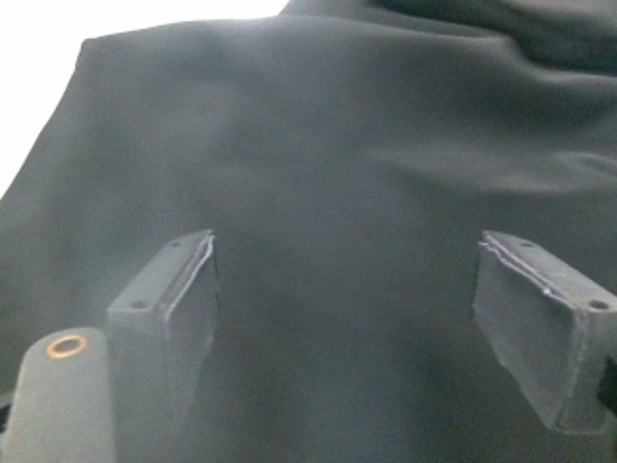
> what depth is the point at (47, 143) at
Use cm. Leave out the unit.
17.9
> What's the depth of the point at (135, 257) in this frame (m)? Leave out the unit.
0.168
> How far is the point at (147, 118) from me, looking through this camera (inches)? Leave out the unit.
7.3
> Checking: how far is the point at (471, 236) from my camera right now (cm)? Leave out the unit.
16.7
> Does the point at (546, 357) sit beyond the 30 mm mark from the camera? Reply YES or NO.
YES
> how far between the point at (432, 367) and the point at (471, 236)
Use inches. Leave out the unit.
2.2
